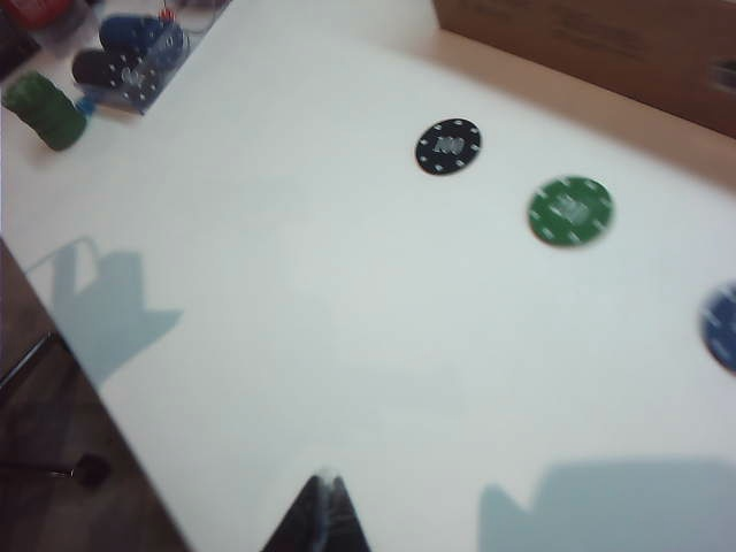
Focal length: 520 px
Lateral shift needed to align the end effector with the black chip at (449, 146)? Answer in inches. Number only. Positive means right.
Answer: +1.9
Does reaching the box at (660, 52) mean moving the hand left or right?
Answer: right
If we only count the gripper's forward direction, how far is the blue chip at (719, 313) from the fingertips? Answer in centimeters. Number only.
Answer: 11.5
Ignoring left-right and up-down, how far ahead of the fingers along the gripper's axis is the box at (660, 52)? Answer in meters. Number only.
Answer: 0.195
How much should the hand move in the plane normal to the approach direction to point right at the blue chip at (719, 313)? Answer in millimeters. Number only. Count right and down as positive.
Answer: [+147, +44]
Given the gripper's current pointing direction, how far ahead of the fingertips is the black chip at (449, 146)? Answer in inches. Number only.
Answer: 9.5
